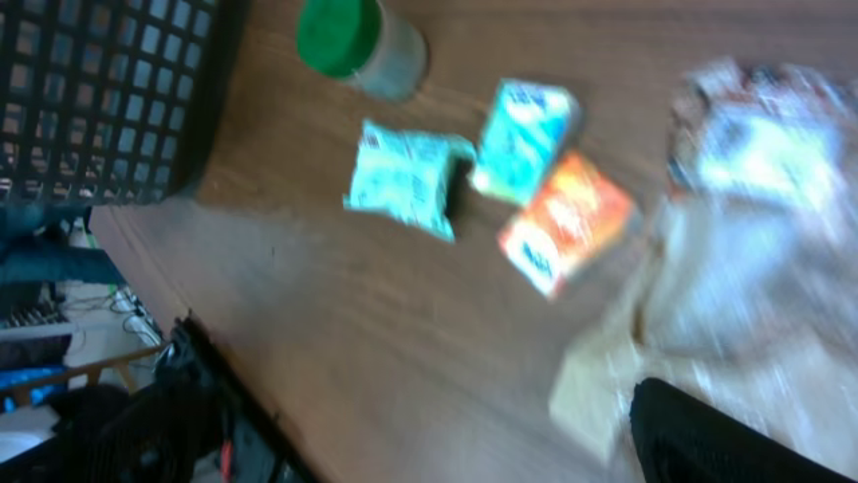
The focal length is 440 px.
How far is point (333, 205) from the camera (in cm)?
42.0
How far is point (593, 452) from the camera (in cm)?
27.1
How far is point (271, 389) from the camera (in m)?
0.461
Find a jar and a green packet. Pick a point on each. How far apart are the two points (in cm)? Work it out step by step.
Jar: at (362, 46), depth: about 30.2 cm
Green packet: at (406, 158), depth: about 32.9 cm
Gap in the image plane: about 8.0 cm
Depth gap = 32.9 - 30.2 = 2.7 cm
Straight-line distance = sqrt(gap in the image plane^2 + depth gap^2) = sqrt(8.0^2 + 2.7^2) = 8.4 cm
